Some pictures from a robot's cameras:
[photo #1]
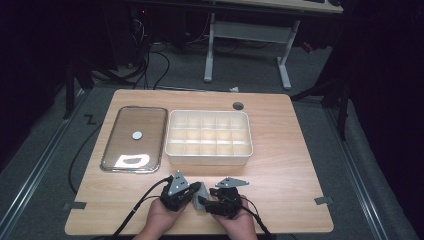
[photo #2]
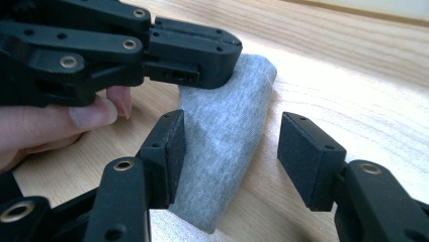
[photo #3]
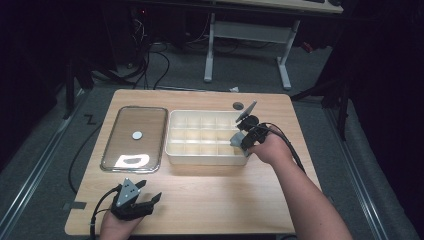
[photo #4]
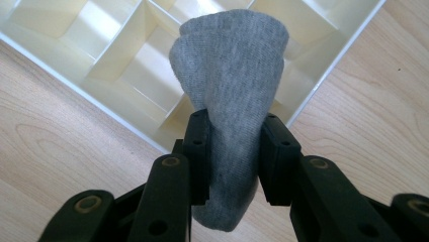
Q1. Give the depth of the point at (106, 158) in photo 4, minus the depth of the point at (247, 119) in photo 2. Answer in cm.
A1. 10.6 cm

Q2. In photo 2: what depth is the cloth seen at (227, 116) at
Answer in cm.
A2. Approximately 8.8 cm

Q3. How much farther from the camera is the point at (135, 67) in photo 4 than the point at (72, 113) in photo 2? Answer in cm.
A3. 9.3 cm

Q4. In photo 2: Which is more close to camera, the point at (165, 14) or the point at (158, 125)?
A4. The point at (158, 125)

